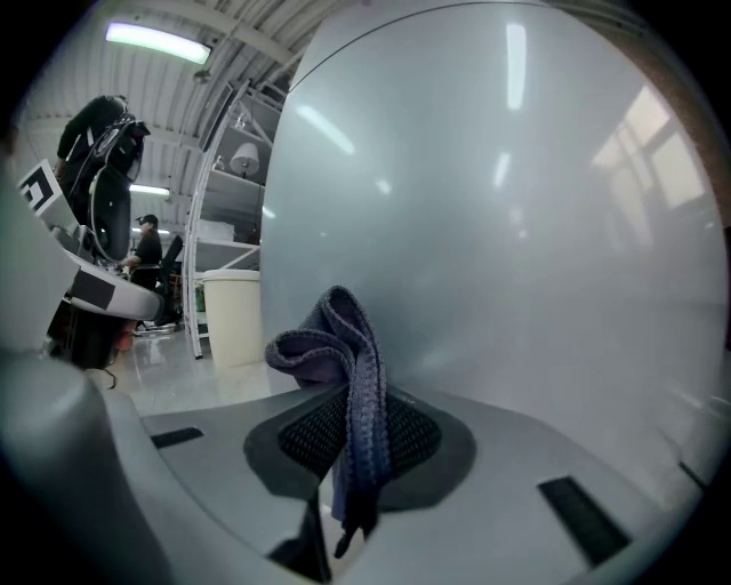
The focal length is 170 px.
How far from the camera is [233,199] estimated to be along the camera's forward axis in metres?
0.954

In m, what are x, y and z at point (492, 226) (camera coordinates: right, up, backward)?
(0.075, 0.040, -0.083)

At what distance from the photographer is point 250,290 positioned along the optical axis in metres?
0.658

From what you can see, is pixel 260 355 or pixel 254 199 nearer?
pixel 260 355

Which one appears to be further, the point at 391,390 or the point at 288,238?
the point at 288,238

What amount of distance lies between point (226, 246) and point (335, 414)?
43.01 inches

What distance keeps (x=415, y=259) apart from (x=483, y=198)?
2.27 inches

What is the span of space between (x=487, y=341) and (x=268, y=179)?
304mm

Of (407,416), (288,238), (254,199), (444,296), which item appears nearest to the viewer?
(407,416)

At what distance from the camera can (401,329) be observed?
0.116 meters

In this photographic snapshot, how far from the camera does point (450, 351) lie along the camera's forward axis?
0.330 ft

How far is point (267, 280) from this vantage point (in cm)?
19.8

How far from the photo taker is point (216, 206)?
965 mm

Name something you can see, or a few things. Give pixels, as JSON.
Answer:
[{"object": "cloth", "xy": [343, 367]}]

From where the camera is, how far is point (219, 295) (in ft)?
1.853

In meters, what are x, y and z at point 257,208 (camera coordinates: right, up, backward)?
(-0.831, 0.687, -1.148)

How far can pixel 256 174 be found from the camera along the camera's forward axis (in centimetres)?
119.8

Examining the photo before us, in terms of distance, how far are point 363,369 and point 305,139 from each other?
25.2cm
